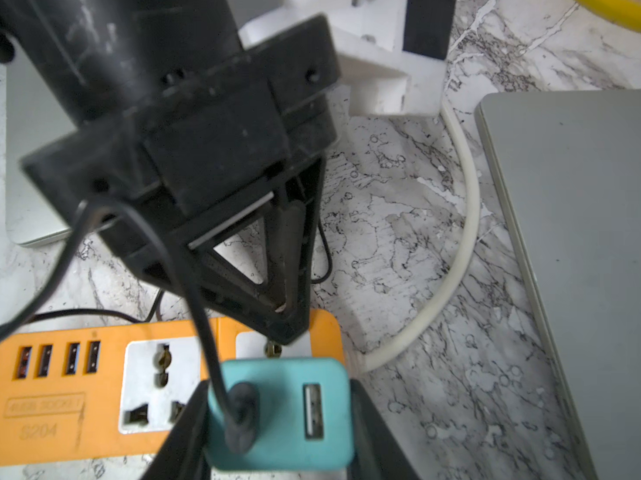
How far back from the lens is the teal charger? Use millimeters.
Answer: 78
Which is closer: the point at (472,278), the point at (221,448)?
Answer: point at (221,448)
